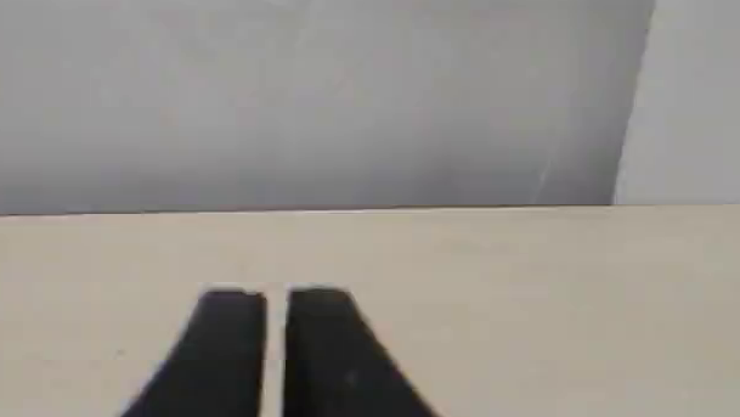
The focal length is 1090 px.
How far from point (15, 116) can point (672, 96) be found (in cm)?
42.5

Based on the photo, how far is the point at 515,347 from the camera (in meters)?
0.56

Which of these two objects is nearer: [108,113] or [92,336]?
[92,336]

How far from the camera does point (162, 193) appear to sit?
727 millimetres

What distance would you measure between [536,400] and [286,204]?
0.898 ft

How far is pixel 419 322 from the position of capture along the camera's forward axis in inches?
22.76

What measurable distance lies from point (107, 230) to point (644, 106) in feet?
1.16

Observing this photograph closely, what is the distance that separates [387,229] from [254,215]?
8.5 centimetres

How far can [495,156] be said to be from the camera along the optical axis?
739mm

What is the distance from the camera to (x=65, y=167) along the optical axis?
711mm

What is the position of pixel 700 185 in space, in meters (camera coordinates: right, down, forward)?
(0.215, -0.016, 0.741)

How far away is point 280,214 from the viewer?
2.297 ft

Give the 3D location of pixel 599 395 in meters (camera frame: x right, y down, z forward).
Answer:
(0.105, 0.086, 0.526)

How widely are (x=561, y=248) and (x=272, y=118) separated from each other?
0.655 ft

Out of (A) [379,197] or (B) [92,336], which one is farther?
(A) [379,197]

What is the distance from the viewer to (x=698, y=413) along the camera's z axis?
51.6 centimetres

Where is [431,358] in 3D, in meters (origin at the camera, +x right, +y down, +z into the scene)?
(0.030, 0.073, 0.546)

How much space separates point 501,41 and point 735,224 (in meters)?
0.18

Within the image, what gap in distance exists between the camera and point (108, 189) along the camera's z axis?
72.1 centimetres

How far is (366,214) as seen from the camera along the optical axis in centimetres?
70.5
